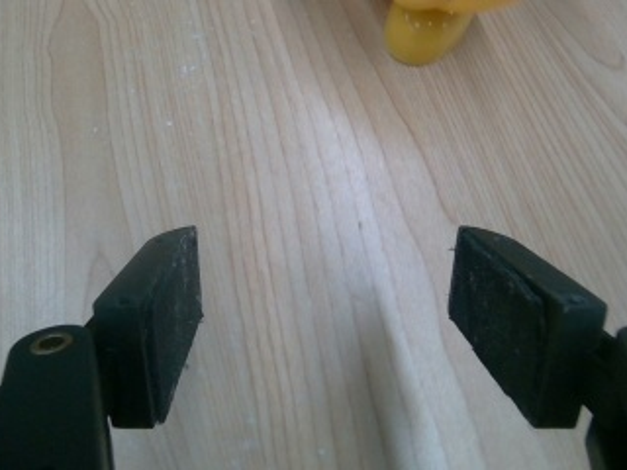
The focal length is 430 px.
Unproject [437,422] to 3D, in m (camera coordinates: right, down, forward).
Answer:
(0.039, 0.059, 0.136)

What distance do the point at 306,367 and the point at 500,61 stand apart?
14.8cm

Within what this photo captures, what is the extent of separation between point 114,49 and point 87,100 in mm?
27

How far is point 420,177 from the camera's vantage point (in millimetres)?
163

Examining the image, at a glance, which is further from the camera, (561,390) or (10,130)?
(10,130)

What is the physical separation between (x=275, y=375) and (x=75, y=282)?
0.252 feet

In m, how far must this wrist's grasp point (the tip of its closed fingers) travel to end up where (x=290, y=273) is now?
0.04

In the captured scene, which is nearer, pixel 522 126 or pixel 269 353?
pixel 269 353

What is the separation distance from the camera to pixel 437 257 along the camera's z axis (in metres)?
0.15

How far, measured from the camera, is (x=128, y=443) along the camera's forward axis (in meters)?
0.13

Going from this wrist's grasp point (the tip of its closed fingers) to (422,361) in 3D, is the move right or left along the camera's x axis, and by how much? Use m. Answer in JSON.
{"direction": "right", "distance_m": 0.032}

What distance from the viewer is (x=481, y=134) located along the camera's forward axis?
17.0 centimetres

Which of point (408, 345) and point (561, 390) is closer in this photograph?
point (561, 390)

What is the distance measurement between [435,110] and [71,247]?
0.15m

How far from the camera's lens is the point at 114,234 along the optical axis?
0.494 feet

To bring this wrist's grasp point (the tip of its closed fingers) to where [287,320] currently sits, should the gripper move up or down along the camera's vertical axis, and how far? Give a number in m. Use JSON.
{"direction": "down", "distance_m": 0.020}

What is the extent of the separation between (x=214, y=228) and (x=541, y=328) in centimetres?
11.3

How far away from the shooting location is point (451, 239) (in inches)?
6.12

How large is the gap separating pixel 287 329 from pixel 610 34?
0.19 m

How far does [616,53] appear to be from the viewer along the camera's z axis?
0.19 metres

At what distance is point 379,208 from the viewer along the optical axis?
0.519 ft

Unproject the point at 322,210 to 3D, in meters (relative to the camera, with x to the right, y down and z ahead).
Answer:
(0.003, -0.009, 0.157)

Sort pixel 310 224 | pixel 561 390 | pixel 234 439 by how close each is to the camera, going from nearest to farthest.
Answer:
pixel 561 390
pixel 234 439
pixel 310 224

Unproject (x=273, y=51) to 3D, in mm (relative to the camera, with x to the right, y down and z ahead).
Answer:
(-17, -78, 179)

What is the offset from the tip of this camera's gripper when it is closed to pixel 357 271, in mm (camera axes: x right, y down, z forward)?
(12, 4, 38)

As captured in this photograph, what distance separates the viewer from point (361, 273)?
5.92 inches

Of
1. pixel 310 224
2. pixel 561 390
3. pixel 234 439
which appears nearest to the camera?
pixel 561 390
